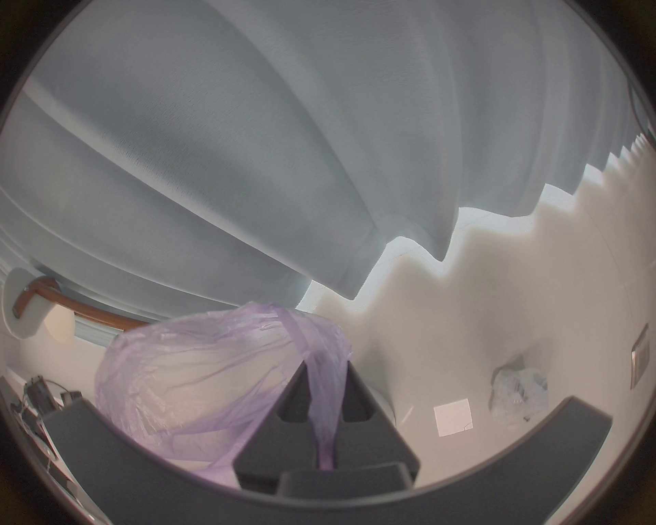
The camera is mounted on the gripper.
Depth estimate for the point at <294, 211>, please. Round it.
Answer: Maybe 8 in.
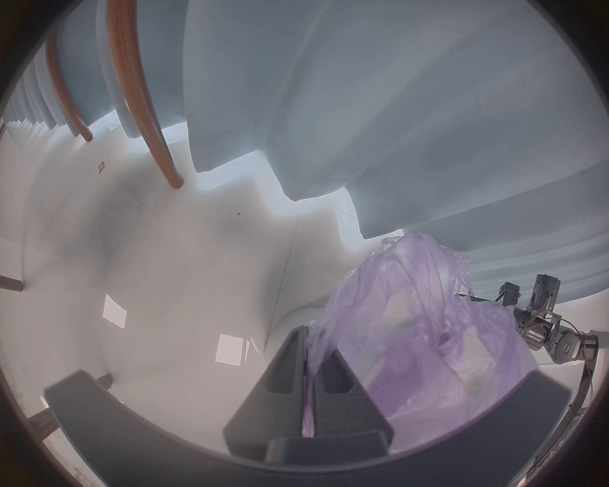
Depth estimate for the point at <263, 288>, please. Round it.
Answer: Maybe 12 in.
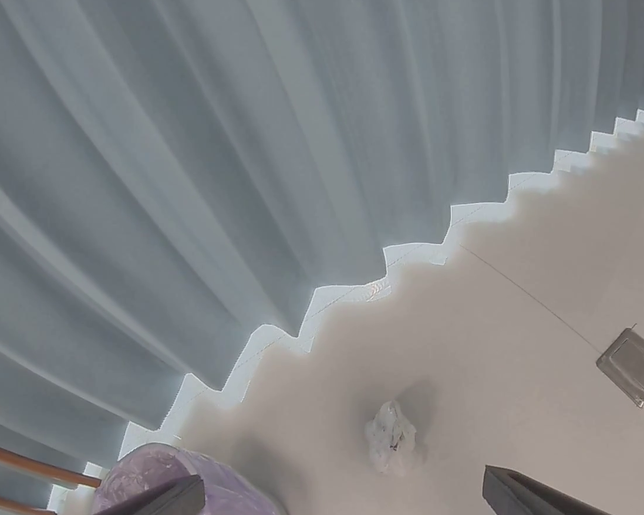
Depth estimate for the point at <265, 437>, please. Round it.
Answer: Maybe 21 in.
